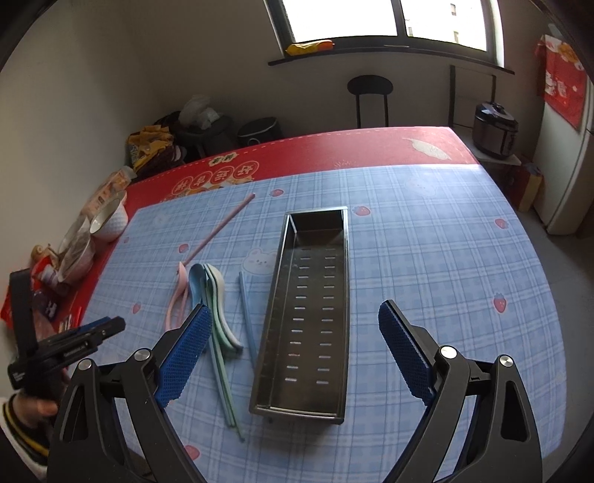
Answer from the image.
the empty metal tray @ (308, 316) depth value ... 11.2 in
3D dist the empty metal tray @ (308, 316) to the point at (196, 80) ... 55.9 in
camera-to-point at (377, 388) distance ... 8.1 in
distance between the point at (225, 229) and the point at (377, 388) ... 14.5 in
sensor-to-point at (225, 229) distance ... 16.9 in
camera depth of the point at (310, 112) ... 45.3 in
